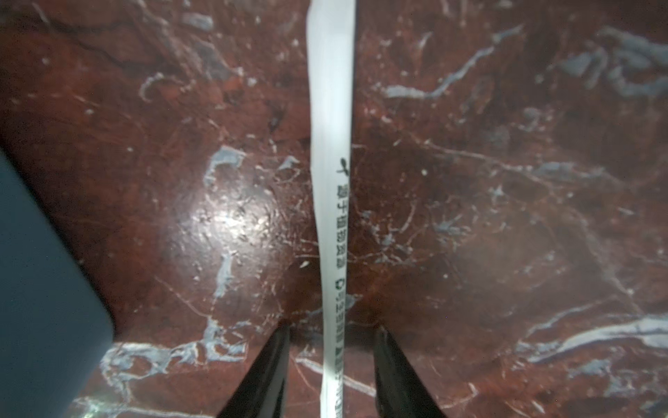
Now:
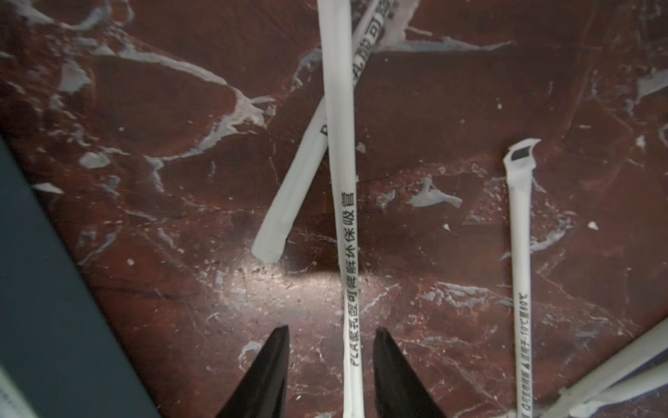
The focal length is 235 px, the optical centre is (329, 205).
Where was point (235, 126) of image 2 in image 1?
out of view
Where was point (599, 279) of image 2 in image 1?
out of view
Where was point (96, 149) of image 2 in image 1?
out of view
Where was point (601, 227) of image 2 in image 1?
out of view
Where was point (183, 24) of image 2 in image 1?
out of view
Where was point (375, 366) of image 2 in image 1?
on the gripper
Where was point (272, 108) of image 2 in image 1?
out of view
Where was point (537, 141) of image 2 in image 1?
out of view
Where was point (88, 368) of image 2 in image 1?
out of view
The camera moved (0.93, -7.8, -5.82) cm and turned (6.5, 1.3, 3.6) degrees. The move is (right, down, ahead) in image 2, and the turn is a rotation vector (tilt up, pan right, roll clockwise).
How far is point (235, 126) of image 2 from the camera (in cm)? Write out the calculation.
Same point in image 1: out of view, so can't triangulate
Estimated depth ≈ 10.6 cm
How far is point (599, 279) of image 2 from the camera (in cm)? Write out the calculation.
Same point in image 1: out of view, so can't triangulate
Estimated depth ≈ 12.6 cm
